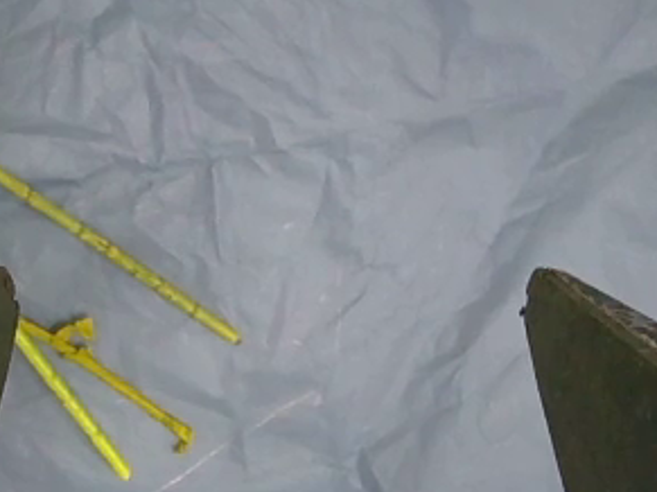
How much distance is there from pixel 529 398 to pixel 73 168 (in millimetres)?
213

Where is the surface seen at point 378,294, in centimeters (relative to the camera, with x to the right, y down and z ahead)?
(2.0, 1.9, 36.2)

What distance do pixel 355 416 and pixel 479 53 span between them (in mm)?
156

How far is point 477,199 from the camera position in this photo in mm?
369

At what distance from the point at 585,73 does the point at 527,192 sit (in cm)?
5.6

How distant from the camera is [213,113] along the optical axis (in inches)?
12.92

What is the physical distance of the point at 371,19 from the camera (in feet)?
1.12

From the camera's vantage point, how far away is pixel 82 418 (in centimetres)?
32.1

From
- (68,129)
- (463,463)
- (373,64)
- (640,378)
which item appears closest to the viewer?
(640,378)

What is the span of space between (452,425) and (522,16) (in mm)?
171

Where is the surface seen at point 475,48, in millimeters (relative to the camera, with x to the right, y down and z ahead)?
(59, -80, 357)

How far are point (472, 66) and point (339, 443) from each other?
162 mm

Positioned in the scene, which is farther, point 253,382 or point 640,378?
point 253,382

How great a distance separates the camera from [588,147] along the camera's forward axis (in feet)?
1.24

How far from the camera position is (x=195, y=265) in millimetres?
336

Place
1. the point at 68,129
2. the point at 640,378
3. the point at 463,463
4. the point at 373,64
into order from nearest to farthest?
the point at 640,378 < the point at 68,129 < the point at 373,64 < the point at 463,463

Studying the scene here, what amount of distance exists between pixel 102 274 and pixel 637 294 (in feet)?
0.75

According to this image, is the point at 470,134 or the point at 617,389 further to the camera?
the point at 470,134

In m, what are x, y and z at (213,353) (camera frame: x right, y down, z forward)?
(-0.045, 0.041, 0.345)

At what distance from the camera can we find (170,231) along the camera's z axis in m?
0.33

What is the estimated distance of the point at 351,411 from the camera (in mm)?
367

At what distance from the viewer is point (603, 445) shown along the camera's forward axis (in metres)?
0.12

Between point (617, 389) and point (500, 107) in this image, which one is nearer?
point (617, 389)
